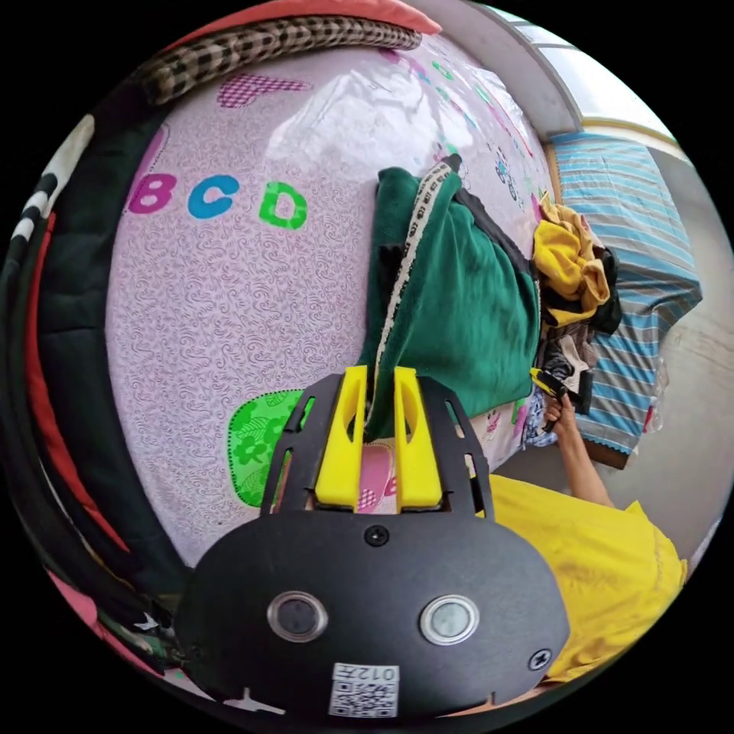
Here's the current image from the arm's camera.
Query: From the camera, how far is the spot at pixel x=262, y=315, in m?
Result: Approx. 0.156m.
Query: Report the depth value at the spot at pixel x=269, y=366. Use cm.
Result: Approx. 17.0cm.
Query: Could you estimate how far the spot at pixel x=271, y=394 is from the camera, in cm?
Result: Approx. 17.6cm.
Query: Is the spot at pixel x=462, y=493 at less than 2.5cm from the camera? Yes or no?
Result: No.
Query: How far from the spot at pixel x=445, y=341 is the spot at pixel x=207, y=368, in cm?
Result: Approx. 23.1cm.
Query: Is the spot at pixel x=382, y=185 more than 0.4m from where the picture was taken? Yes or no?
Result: No.
